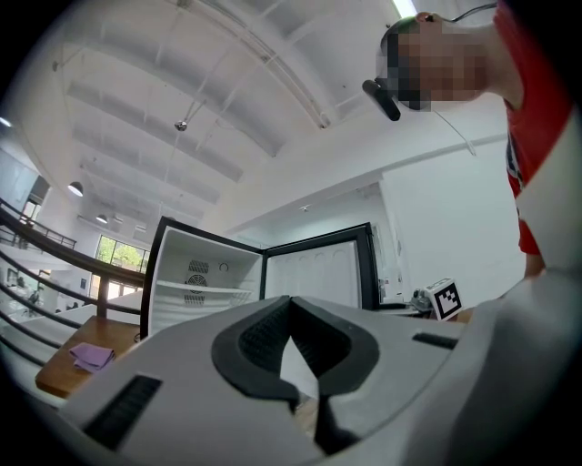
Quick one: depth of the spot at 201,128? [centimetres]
I'd estimate 215.6 cm.

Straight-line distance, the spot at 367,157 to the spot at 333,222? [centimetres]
I get 239.8 cm.

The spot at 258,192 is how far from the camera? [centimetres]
276.8 cm, roughly.

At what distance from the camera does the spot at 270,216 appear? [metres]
It's about 2.551 m away.

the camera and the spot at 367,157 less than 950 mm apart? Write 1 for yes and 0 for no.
0

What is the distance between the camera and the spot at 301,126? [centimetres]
Close to 223.1 cm.

